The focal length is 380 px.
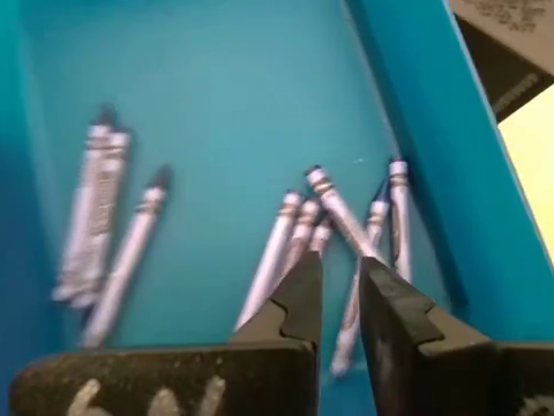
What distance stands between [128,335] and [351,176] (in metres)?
0.120

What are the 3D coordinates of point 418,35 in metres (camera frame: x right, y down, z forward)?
(0.058, -0.071, 0.149)

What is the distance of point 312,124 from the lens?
0.181m

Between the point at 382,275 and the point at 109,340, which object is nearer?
the point at 382,275

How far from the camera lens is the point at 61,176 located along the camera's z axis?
17.5 centimetres

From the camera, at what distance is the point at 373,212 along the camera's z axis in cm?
16.9

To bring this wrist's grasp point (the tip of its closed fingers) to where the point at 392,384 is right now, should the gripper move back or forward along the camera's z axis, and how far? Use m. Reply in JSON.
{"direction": "back", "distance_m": 0.035}

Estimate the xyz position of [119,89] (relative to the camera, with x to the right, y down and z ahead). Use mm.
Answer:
(-75, -56, 183)

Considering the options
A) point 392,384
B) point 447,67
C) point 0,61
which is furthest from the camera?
point 0,61

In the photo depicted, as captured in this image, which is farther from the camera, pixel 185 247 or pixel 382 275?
pixel 185 247

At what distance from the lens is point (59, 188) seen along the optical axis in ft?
0.569

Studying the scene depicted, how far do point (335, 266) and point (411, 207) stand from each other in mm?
45

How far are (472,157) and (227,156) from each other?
0.104 meters

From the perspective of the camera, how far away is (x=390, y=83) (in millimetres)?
179

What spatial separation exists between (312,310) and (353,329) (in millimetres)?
102

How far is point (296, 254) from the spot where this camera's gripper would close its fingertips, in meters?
0.060

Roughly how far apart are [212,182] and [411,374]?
12.8 cm

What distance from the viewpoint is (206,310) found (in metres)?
0.163

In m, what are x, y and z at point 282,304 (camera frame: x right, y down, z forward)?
(0.001, 0.019, 0.072)

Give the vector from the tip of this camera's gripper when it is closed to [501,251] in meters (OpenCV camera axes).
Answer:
(0.064, -0.003, 0.023)

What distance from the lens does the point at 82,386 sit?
0.037 metres

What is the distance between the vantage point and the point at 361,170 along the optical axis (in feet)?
0.579

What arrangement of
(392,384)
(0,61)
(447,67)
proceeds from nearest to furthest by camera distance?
(392,384)
(447,67)
(0,61)

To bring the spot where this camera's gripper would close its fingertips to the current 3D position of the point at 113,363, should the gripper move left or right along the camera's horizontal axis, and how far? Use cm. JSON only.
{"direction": "left", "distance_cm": 3.4}

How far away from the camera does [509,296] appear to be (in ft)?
0.434

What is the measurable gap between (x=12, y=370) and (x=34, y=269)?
3.9 cm
